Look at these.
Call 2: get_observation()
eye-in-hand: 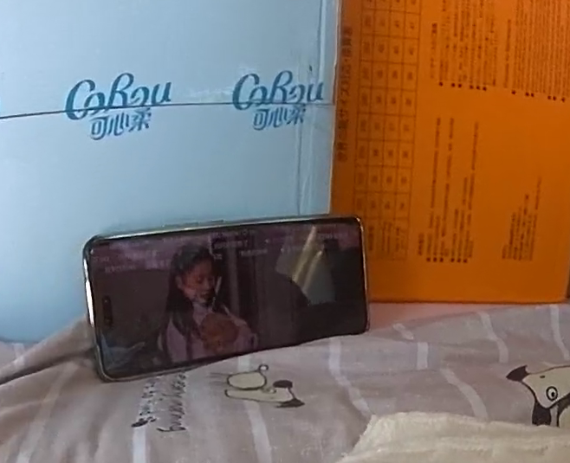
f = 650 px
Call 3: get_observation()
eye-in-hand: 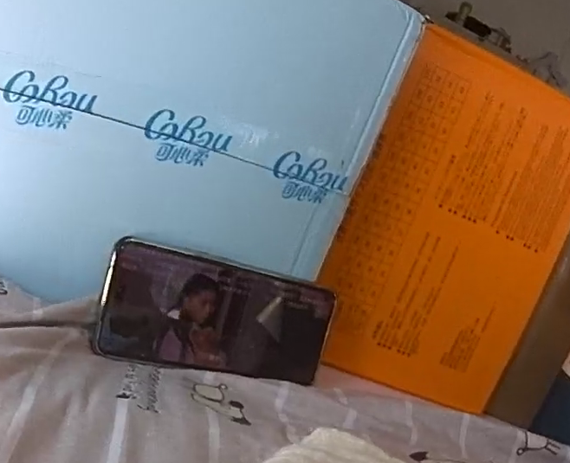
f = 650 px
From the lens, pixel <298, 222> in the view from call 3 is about 43.5 centimeters away.
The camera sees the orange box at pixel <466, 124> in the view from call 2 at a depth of 43.0 centimeters.
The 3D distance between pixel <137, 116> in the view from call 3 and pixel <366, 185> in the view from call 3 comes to 19.6 centimeters.
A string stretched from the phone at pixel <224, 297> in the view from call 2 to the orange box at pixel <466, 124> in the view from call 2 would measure 21.0 centimeters.
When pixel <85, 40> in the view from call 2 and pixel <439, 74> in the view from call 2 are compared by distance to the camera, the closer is pixel <85, 40> in the view from call 2.
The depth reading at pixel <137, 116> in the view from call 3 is 37.4 centimeters.
